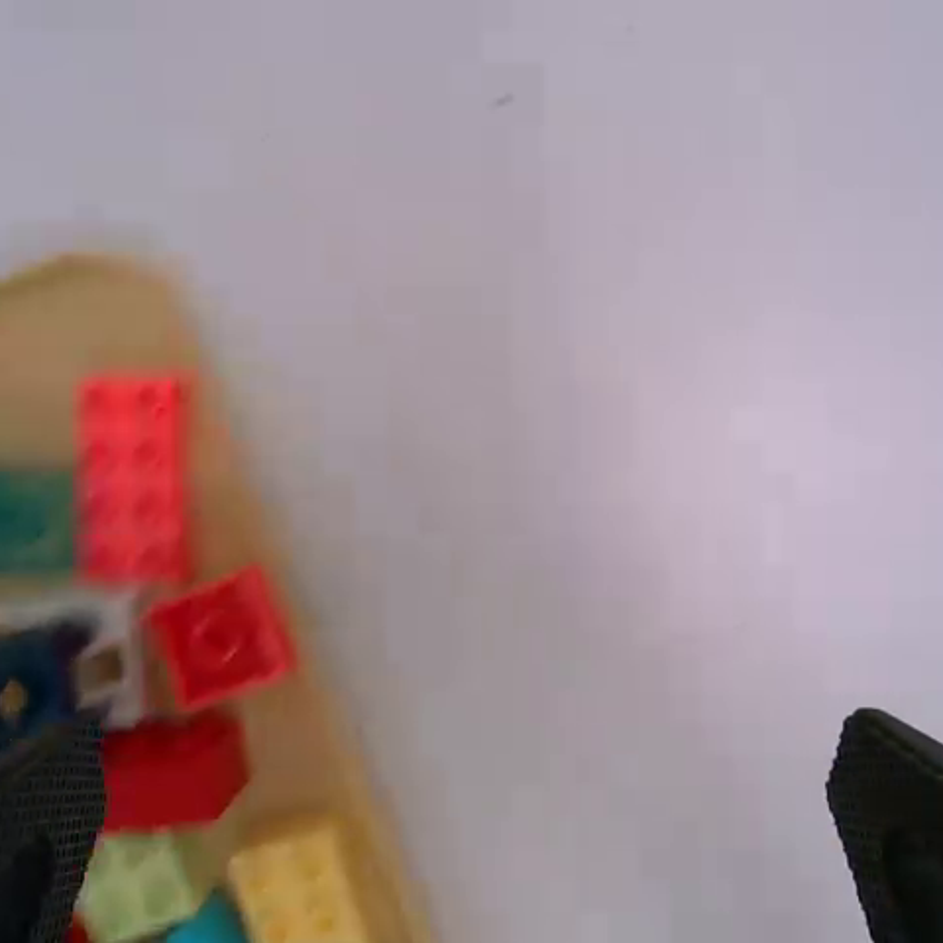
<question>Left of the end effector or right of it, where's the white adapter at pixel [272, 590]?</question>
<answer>not in view</answer>
<question>Which way should I jog the tool to line it up with the red block at pixel [134, 476], left or right?</question>
<answer>left</answer>
